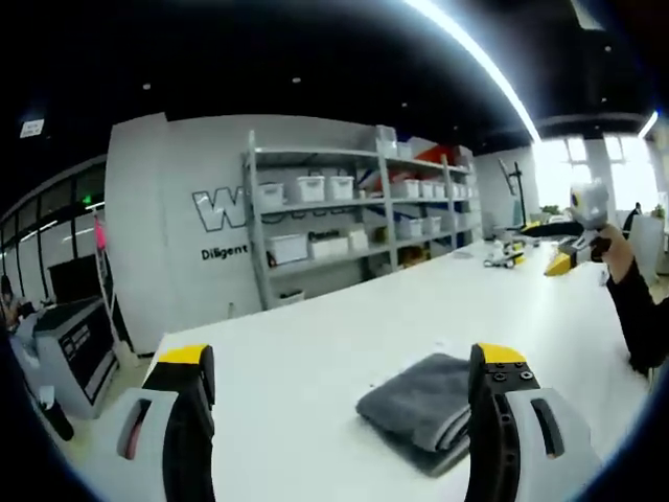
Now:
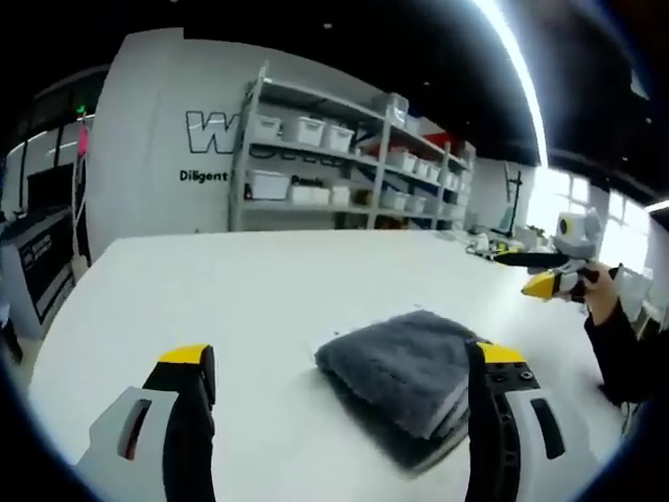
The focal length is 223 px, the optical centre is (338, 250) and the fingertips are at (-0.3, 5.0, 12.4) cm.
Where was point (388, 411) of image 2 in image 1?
[407, 436]
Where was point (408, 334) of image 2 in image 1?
[421, 378]
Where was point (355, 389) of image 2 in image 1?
[384, 425]
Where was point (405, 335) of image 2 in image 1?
[418, 379]
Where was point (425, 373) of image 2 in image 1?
[432, 405]
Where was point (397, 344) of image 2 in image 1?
[412, 388]
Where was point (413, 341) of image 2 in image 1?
[424, 383]
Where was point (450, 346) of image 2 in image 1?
[453, 380]
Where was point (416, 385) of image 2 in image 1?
[423, 416]
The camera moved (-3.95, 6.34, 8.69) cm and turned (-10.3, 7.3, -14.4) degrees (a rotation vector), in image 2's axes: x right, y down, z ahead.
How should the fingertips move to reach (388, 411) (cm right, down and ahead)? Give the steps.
In image 1: (407, 436)
Lens distortion: large, but it mostly cancels out here
With the camera's turn undone = (407, 436) rotated by (10.3, -7.3, 14.4) degrees = (334, 380)
Shift in x = 334 − 388 = -54 px
Pixels from centre = 334 − 338 = -4 px
Depth = (focal length × move right − pixels from centre × move ahead) ÷ shift = (223 × (-3.95) − (-4) × 8.69) ÷ (-54) = (-880.85 − (-34.76)) ÷ (-54) = -846.09 ÷ (-54) = 15.7 cm
Right of the camera ≈ 4.5 cm
Down from the camera ≈ 14.4 cm
From the fingertips = (right, down, depth) − fingertips = (4.5, 14.4, 15.7) − (-0.3, 5.0, 12.4) = (4.8, 9.4, 3.3) cm
Is that point where the fingertips would close? no
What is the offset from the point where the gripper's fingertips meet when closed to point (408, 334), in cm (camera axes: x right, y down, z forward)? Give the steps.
In image 1: (421, 378)
Lens distortion: too large to triangulate
Depth by eye ≈ 24.5 cm
Right of the camera ≈ 8.4 cm
Down from the camera ≈ 10.0 cm
From the fingertips = (right, down, depth) − fingertips = (8.4, 10.0, 24.5) − (-0.3, 5.0, 12.4) = (8.7, 5.0, 12.1) cm
Is that point where the fingertips would close? no
